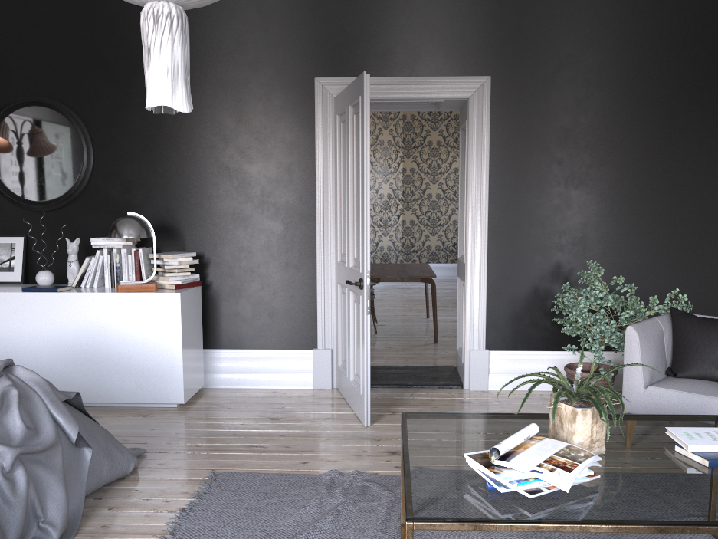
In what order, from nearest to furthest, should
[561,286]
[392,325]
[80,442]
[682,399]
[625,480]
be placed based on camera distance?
1. [625,480]
2. [80,442]
3. [682,399]
4. [561,286]
5. [392,325]

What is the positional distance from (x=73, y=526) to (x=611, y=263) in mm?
4291

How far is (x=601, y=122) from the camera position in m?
5.40

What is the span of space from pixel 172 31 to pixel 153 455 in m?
2.65

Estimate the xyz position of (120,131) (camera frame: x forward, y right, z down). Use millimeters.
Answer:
(5589, -1937, -1119)

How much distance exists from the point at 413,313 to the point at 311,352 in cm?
429

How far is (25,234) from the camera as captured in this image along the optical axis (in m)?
5.71

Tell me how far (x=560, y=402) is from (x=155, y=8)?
2.11 meters

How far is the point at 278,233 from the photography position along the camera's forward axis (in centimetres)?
560

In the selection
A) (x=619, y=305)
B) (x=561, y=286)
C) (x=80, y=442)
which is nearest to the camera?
(x=80, y=442)

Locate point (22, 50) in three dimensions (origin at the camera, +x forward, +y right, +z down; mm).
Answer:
(5571, -2710, -1763)

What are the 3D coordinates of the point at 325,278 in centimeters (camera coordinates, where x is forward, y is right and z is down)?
(561, -28, 8)

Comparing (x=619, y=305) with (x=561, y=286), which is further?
(x=561, y=286)

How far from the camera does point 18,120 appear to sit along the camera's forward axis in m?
5.59

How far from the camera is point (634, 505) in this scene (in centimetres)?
211

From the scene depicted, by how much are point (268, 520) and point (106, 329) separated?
2.45 metres

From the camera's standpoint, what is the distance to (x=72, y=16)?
553 centimetres

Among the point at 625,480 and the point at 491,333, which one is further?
the point at 491,333

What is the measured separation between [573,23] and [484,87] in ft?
2.74

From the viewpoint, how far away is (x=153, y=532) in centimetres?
314

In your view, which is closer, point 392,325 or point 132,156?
point 132,156

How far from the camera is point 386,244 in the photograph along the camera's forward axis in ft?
47.2

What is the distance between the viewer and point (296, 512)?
330 cm
